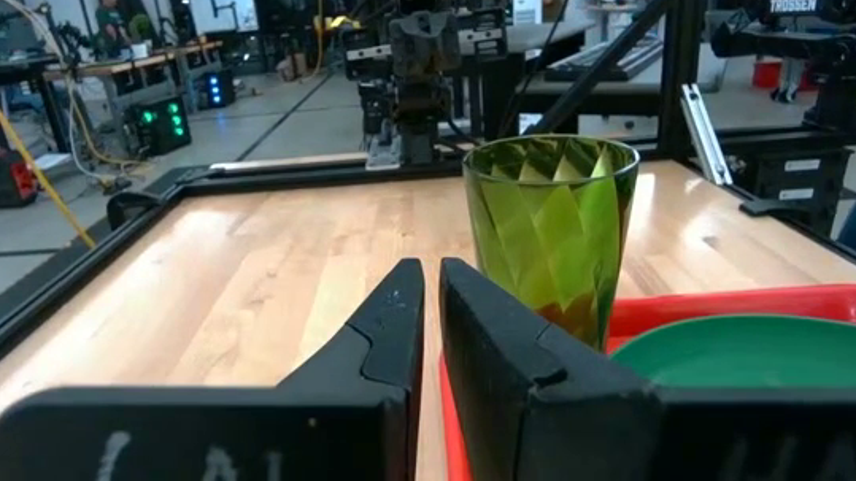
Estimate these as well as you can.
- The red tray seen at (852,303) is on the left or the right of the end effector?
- Right, I think.
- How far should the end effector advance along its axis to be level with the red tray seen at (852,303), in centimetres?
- 21.6 cm.
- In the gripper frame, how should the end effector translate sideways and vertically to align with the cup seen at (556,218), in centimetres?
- To line the gripper up with the cup seen at (556,218) in its own frame, it should move 7.2 cm to the right and 3.6 cm down.
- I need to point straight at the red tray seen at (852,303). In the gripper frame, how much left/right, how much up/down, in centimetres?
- You'd move 31.8 cm to the right and 13.5 cm down.
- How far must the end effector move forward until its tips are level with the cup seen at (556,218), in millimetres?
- 130 mm.
